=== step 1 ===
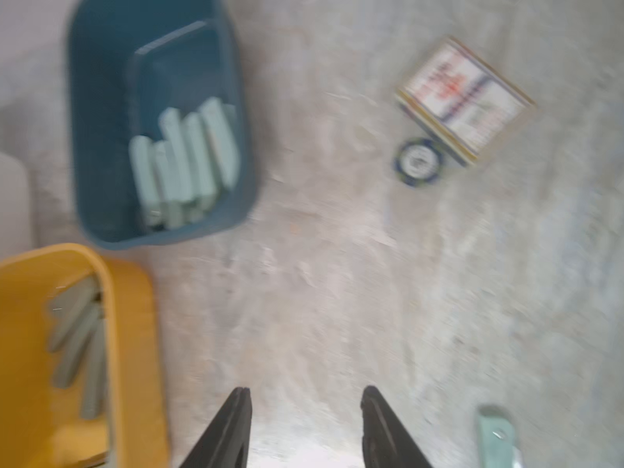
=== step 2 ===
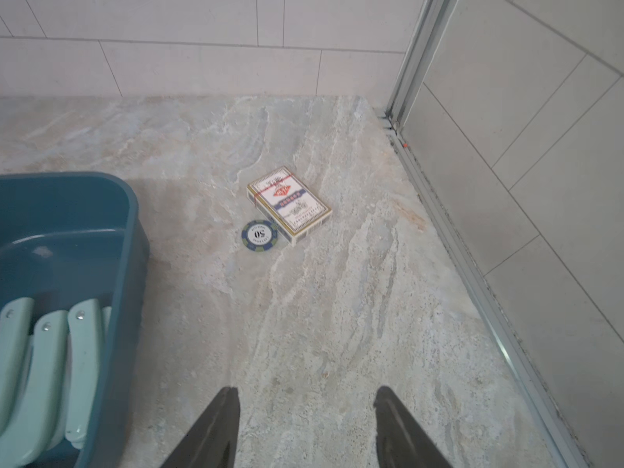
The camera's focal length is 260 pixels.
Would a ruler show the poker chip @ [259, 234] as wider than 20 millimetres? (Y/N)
Y.
